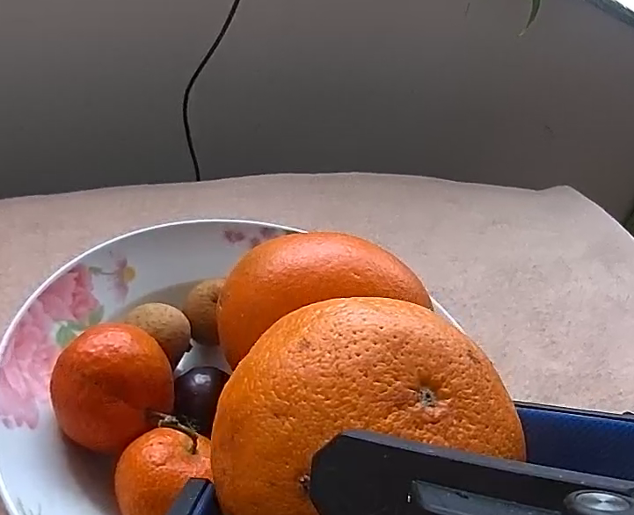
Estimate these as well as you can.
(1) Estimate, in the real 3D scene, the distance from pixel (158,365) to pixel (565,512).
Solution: 13 cm.
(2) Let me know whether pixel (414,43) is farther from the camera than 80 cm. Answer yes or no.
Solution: No.
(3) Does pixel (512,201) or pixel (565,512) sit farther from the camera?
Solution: Pixel (512,201).
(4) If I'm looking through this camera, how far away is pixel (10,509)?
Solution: 12 cm.
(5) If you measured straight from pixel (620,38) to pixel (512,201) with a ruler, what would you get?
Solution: 34 cm.
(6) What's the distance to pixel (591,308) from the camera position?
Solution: 31 cm.
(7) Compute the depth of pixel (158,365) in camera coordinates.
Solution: 16 cm.
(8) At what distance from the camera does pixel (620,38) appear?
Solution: 54 cm.
